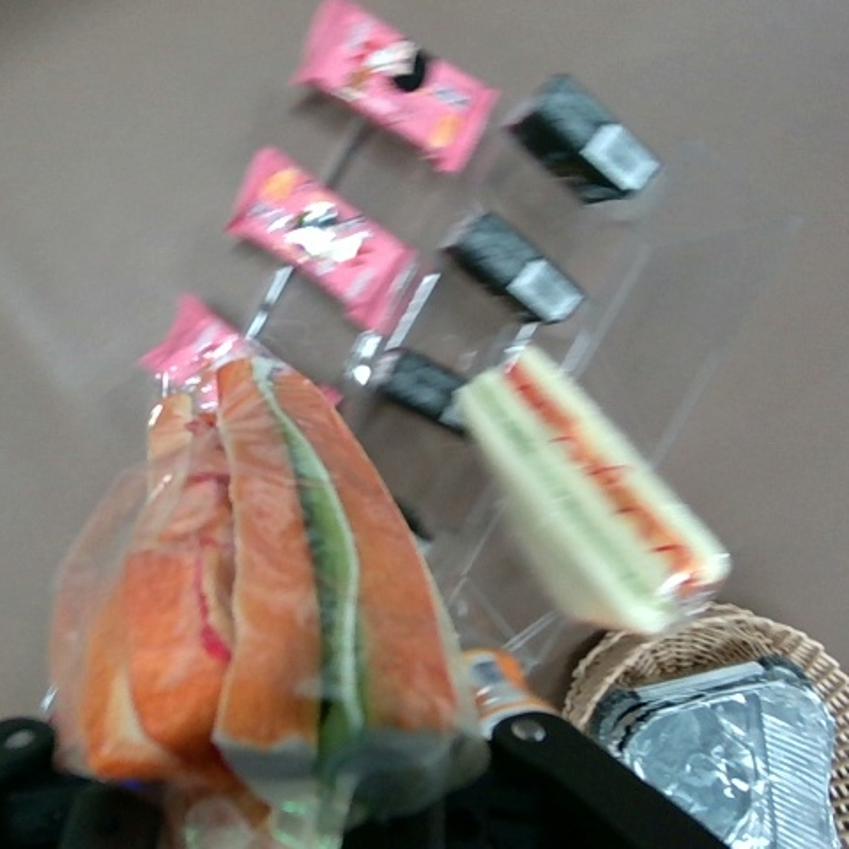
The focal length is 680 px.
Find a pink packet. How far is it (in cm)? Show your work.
Location: (359, 61)
Edges: (309, 34), (480, 138)
Apparent size = √((480 − 309)² + (138 − 34)²) = 200 px
Real size ≈ 12.6 cm
Distance from the camera = focal length × real size ÷ apparent size = 680 × 12.6 ÷ 200 = 42.8 cm
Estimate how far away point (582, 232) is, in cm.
50.6
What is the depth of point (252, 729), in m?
0.094
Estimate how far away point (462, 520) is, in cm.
52.4
